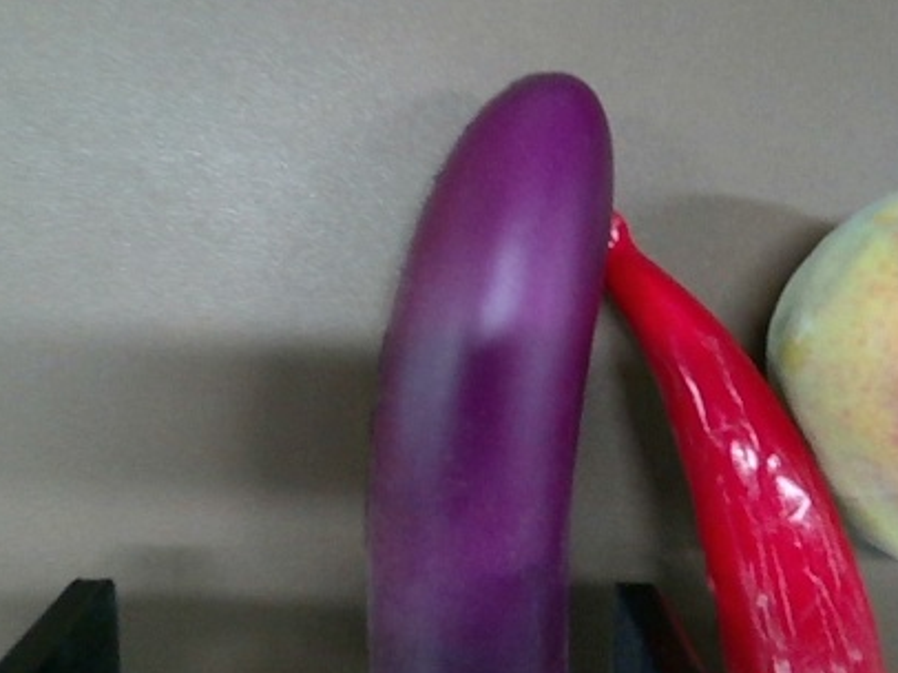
Operator: A gripper sweeps horizontally across the image from the right edge to the left edge. Which does it pass first, the chili seen at (768, 488) or the eggplant seen at (487, 446)?
1) the chili
2) the eggplant
Robot: 1
Operator: Turning the camera which way, right or left, would fail to move the chili seen at (768, 488) toward the centre of the frame?
1) left
2) right
Robot: 1
